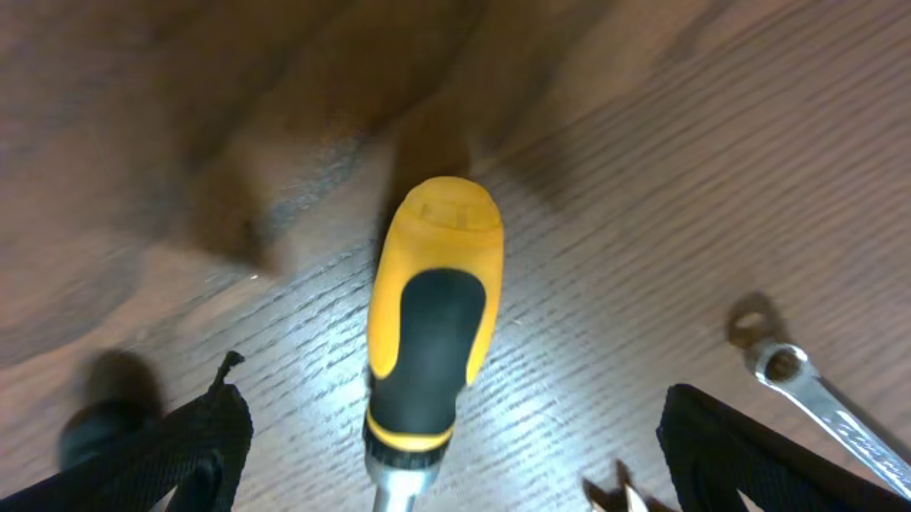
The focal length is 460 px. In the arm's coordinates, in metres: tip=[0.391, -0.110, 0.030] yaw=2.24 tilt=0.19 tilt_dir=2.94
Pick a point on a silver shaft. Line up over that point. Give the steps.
Silver shaft: at (779, 363)
Spot straight below the gripper: (443, 390)
Gap right in the picture ≈ 0.104 m
Gap up in the picture ≈ -0.011 m, ignoring height (the point only appears above the landing spot because of the viewpoint)
Picture right, in the arm's axes = (cos(yaw), sin(yaw)) = (cos(2.24), sin(2.24)) = (-0.620, 0.784)
Picture up, in the arm's axes = (-sin(yaw), cos(yaw)) = (-0.784, -0.620)
Move = gap right × picture right + gap up × picture up = 0.104 × (-0.620, 0.784) + (-0.011) × (-0.784, -0.620) = (-0.056, 0.088) m
Target = tip + move = (0.391, -0.110) + (-0.056, 0.088) = (0.335, -0.022) m
Distance to move = √((-0.056)² + 0.088²) = 0.104 m
Lined up already (within 0.02 m)? 0.104 ≥ 0.02, so no
